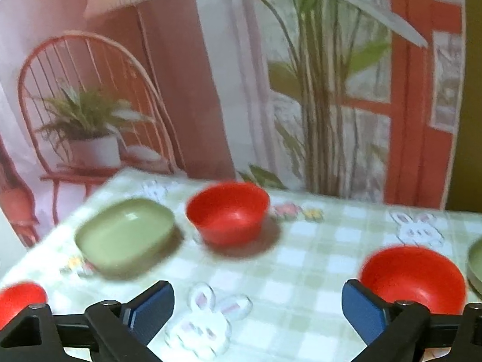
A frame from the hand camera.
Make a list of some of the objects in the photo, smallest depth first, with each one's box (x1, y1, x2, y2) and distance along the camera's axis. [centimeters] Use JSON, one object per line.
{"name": "red bowl", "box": [359, 246, 466, 314], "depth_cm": 34.6}
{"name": "green bowl", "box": [75, 198, 175, 278], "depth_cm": 48.0}
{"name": "red bowl", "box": [186, 182, 270, 247], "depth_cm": 50.9}

